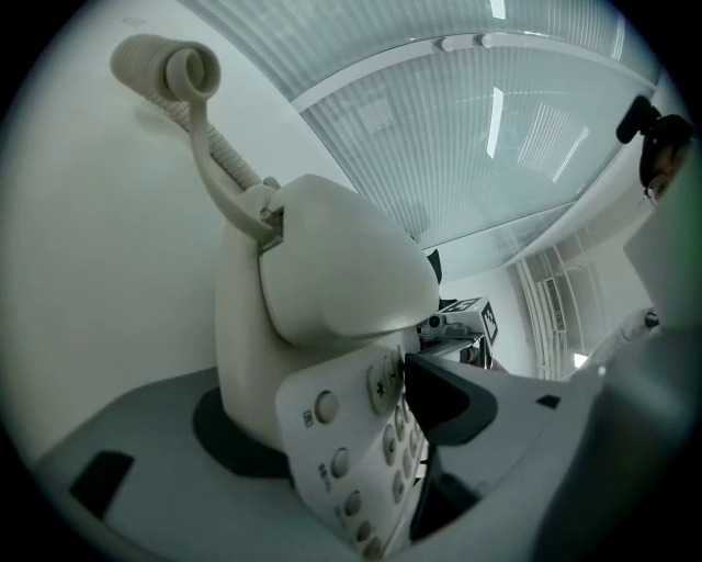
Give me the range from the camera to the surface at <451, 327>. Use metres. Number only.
0.201
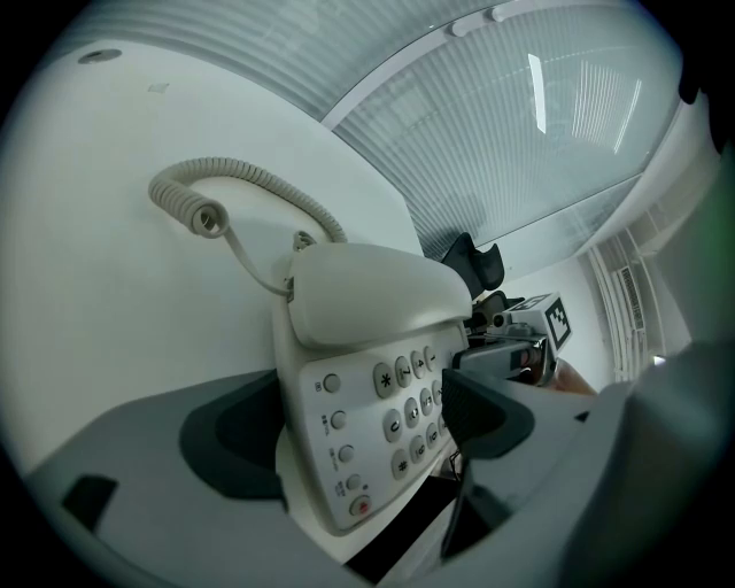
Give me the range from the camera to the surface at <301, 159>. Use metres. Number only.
0.180
